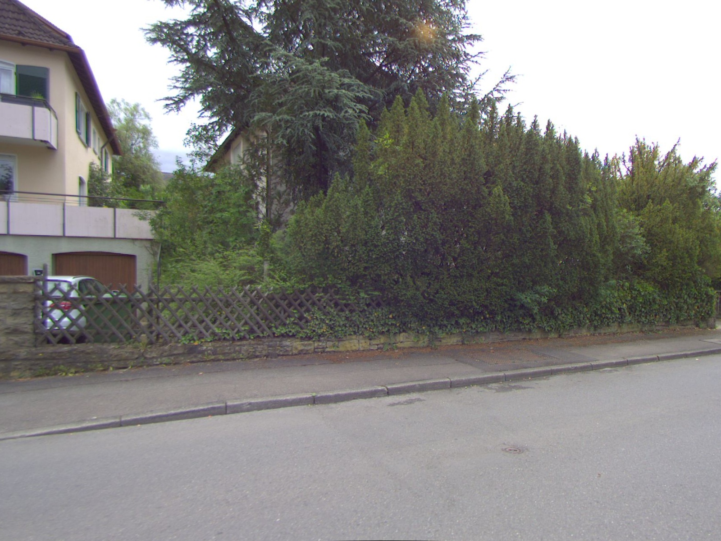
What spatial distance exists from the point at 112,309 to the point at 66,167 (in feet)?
40.1

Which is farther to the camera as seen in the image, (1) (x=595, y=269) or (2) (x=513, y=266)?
(1) (x=595, y=269)

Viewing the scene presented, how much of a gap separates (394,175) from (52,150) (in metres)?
13.0

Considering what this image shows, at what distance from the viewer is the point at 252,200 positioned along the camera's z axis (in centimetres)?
1062

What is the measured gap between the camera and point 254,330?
23.4ft

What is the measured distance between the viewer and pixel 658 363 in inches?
298

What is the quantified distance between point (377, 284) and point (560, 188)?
408 cm

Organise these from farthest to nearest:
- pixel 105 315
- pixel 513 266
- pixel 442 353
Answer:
pixel 513 266 > pixel 442 353 > pixel 105 315

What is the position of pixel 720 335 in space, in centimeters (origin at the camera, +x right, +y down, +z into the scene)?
(892, 154, 1043)

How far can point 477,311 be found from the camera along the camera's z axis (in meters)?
8.74

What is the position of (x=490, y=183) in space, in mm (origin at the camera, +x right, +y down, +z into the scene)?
(2284, -1469, 7678)

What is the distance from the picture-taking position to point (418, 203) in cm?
773

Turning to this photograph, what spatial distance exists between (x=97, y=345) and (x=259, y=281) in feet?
7.63

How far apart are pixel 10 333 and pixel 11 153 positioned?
38.0ft

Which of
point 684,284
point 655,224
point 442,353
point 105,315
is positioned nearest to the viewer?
point 105,315

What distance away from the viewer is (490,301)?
28.3 feet

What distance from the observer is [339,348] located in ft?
24.6

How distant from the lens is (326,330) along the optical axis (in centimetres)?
750

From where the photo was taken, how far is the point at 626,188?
12.1 m

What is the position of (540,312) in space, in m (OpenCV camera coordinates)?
(3.98, 0.88, 9.56)

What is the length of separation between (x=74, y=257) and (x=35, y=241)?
1050 mm

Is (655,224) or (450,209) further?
(655,224)

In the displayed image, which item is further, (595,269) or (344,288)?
(595,269)
